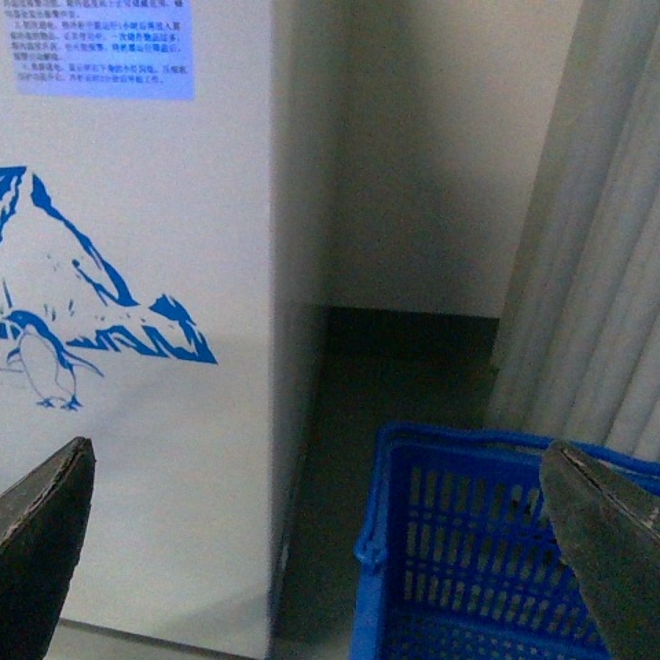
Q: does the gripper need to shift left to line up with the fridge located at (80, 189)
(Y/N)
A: Y
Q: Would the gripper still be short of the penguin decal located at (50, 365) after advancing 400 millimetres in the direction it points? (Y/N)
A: N
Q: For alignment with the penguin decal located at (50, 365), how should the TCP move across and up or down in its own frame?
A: Move 150 millimetres to the left and 124 millimetres down.
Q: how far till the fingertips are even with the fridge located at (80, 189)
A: 218 millimetres along the approach axis.
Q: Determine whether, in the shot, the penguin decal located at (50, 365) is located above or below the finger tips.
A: The penguin decal located at (50, 365) appears above the finger tips in the shot.
